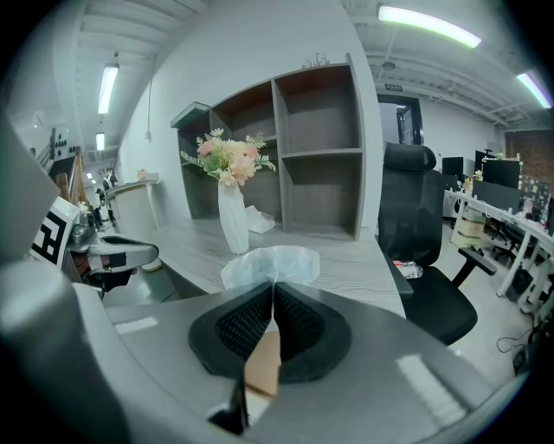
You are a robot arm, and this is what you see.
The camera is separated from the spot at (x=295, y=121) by 46 centimeters.
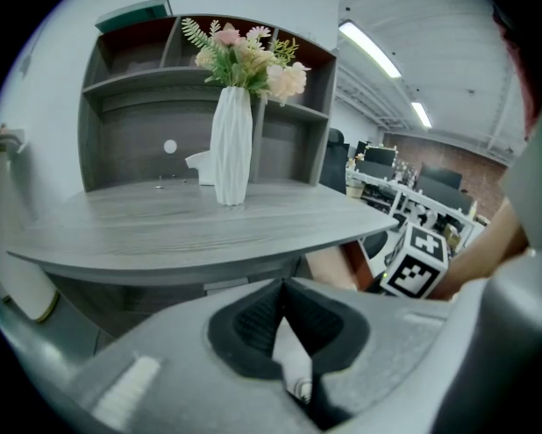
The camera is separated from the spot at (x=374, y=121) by 310 centimeters.
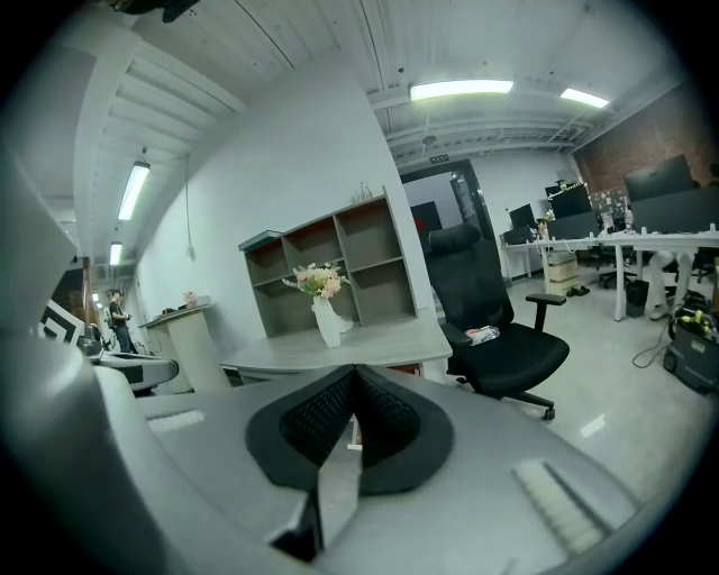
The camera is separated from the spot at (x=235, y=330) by 125 centimeters.
